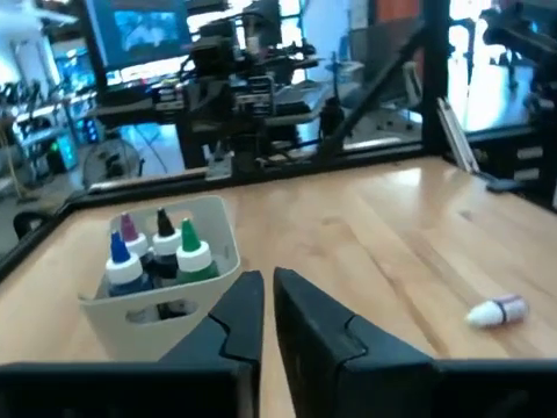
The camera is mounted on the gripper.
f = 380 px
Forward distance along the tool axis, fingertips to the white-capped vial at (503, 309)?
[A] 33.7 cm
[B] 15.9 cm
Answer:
B
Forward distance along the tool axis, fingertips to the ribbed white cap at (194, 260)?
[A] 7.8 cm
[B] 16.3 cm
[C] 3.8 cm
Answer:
B
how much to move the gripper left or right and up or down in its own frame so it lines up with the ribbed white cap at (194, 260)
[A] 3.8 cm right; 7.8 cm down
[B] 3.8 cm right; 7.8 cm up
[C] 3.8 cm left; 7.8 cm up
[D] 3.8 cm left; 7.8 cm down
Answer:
D
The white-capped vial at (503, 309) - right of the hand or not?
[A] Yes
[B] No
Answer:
A
